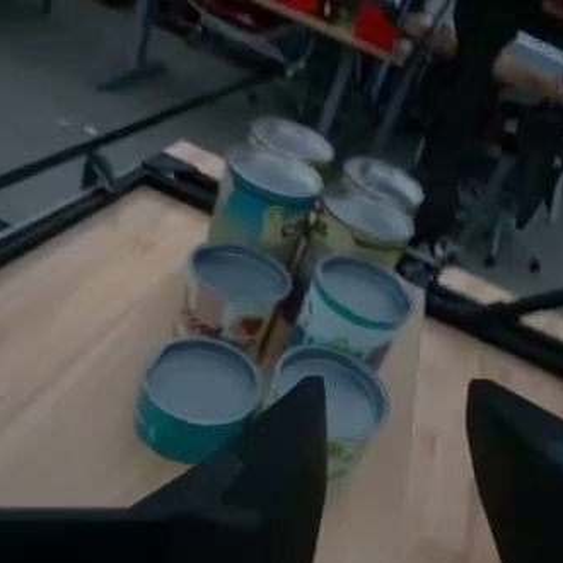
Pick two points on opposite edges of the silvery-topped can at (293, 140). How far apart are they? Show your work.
Actual span: about 6.6 cm
Edges: (253, 122), (333, 158)
Span in the image = sqrt((333 - 253)^2 + (158 - 122)^2) = 88 px
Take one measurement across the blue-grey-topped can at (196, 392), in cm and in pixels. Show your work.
Actual span: about 6.8 cm
Edges: (155, 449), (232, 346)
Span in the image = sqrt((232 - 155)^2 + (449 - 346)^2) = 129 px
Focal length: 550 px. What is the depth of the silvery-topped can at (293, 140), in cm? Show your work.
Depth = focal length * actual span / span in the image = 550 * 6.6 / 88 = 41.2 cm
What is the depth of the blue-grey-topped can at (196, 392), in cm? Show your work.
Depth = focal length * actual span / span in the image = 550 * 6.8 / 129 = 29.0 cm
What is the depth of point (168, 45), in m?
3.846
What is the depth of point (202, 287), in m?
0.315
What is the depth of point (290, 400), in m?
0.093
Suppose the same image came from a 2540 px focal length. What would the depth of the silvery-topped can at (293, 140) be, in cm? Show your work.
Depth = focal length * actual span / span in the image = 2540 * 6.6 / 88 = 190.5 cm
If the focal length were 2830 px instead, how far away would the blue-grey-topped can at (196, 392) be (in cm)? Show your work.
Depth = focal length * actual span / span in the image = 2830 * 6.8 / 129 = 149.2 cm
